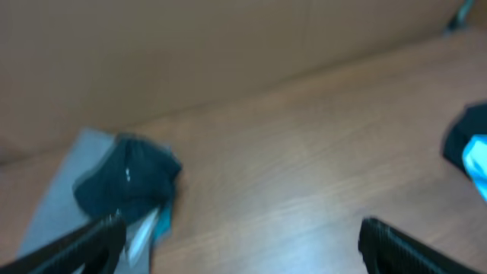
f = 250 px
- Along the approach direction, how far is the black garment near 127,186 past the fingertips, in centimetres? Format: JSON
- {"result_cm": 31.0}
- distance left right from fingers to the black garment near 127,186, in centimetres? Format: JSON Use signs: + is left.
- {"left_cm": 22.4}
